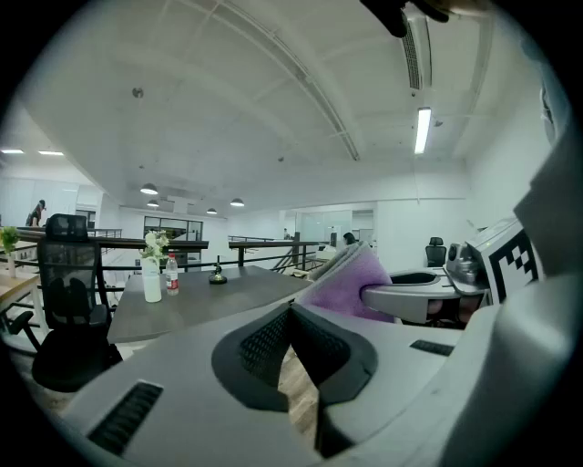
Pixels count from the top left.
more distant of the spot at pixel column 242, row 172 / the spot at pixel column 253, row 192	The spot at pixel column 253, row 192
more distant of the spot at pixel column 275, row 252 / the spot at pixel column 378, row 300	The spot at pixel column 275, row 252
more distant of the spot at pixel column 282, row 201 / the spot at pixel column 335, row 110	The spot at pixel column 282, row 201
